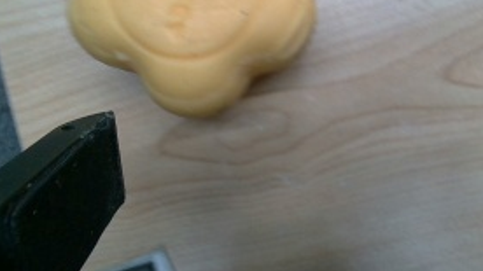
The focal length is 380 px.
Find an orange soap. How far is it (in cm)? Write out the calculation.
Pixel: (191, 2)
Edge pixels: (67, 13), (314, 13)
Span in pixels = 314 - 67 = 247 px
Real span ≈ 6.2 cm
Depth = focal length * real span / span in pixels = 380 * 6.2 / 247 = 9.5 cm
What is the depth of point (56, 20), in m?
0.127
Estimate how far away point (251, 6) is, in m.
0.091
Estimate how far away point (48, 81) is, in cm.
12.9
